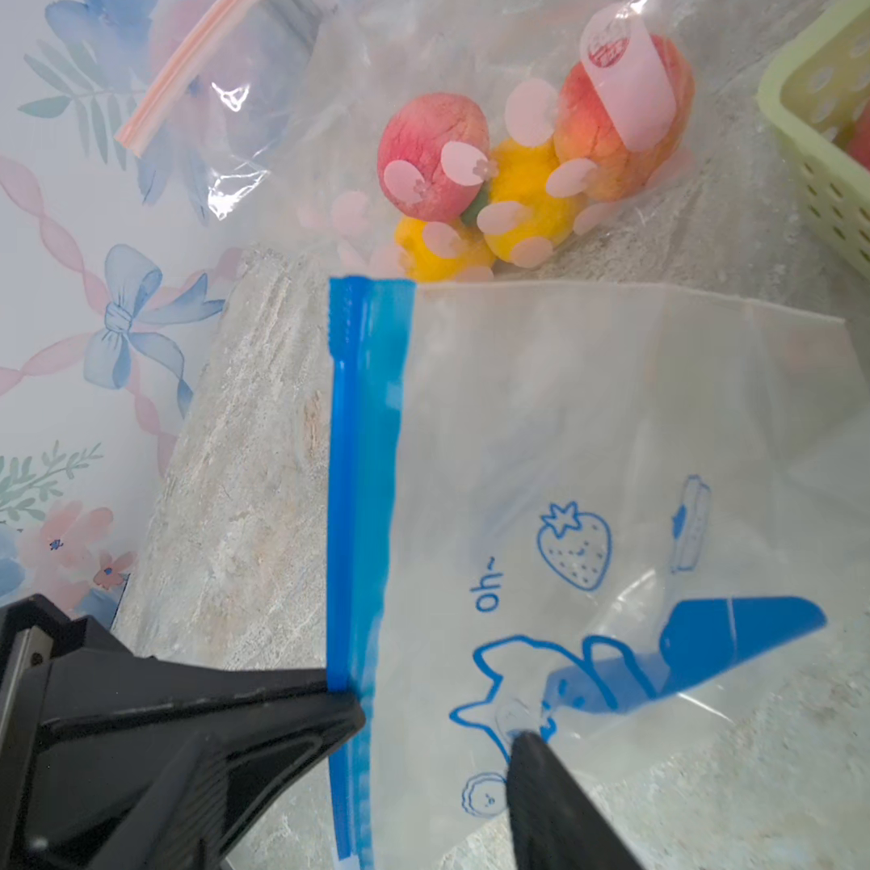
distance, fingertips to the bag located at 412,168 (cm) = 27
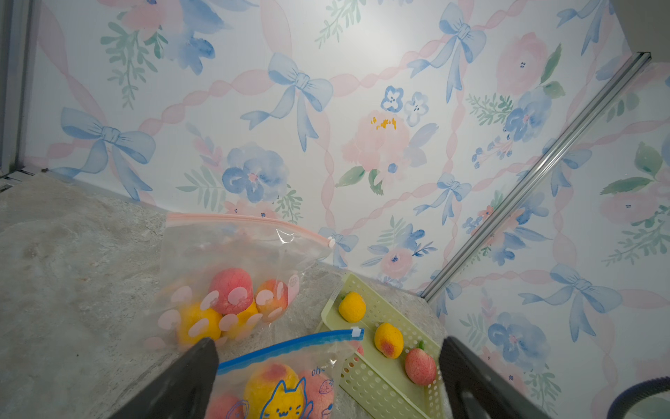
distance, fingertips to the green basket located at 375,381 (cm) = 36
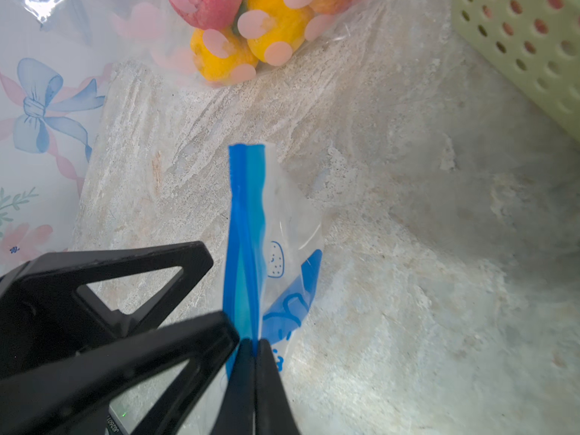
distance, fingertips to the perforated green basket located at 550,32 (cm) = 18
